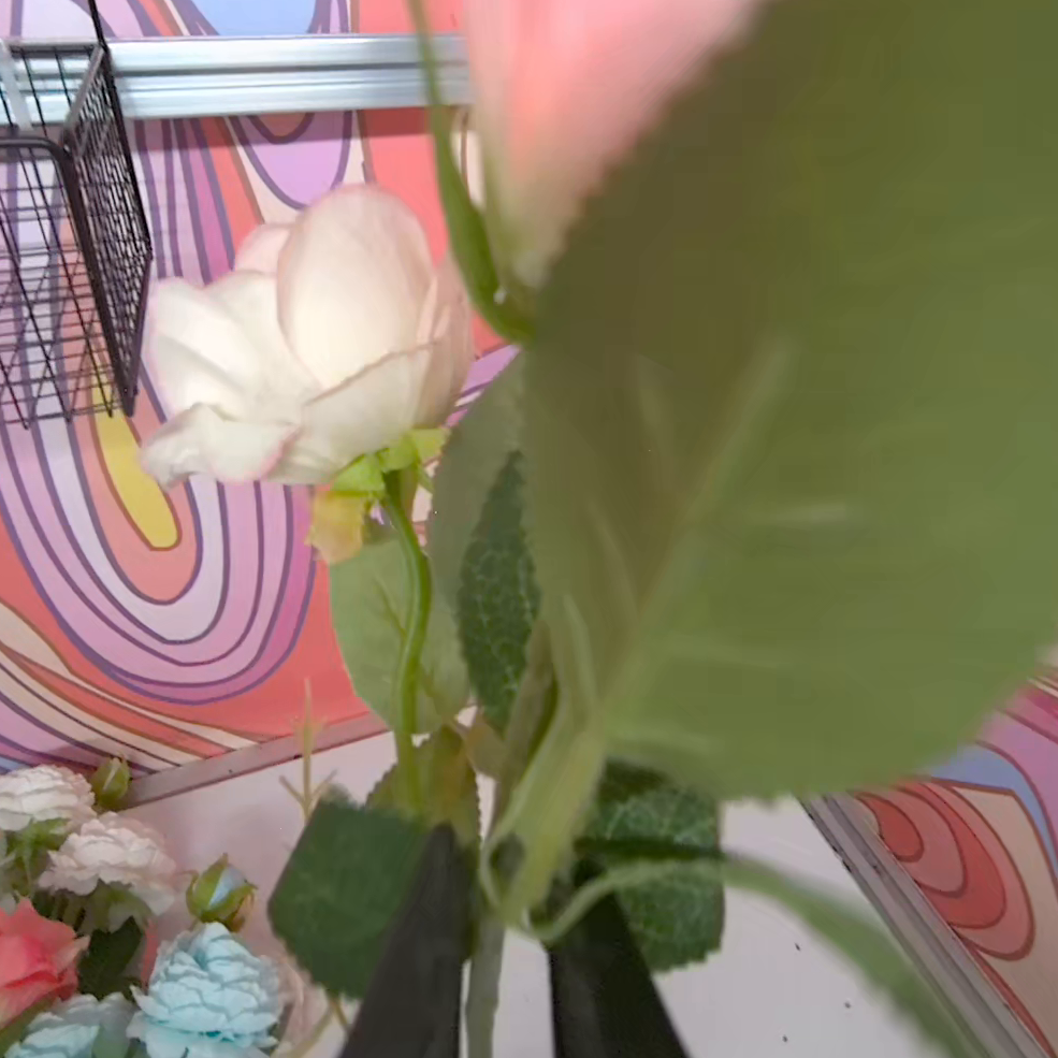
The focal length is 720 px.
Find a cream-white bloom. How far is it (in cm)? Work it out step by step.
Pixel: (117, 853)
Edges: (59, 847), (178, 871)
Size in the image = √((178 − 59)² + (871 − 847)²) = 121 px
Physical size ≈ 7.1 cm
Depth = focal length × physical size ÷ size in the image = 720 × 7.1 ÷ 121 = 42.2 cm
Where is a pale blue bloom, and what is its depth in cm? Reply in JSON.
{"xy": [209, 1018], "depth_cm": 33.1}
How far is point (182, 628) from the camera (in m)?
0.522
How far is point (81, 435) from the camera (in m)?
0.441
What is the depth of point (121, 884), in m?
0.435
